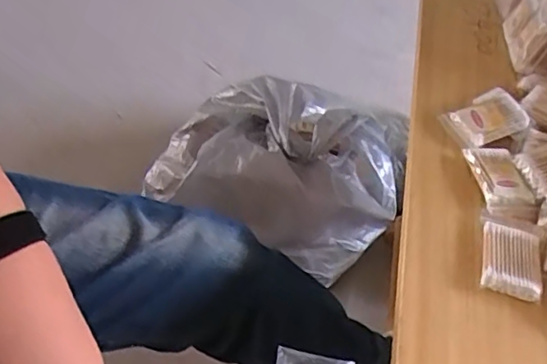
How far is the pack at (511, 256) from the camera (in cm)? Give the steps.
Opposite edges: (484, 209), (538, 302)
True span ≈ 10.4 cm
Span in the image = √((538 − 484)² + (302 − 209)²) = 108 px
Focal length ≈ 590 px
Distance = focal length × true span ÷ span in the image = 590 × 10.4 ÷ 108 = 56.8 cm
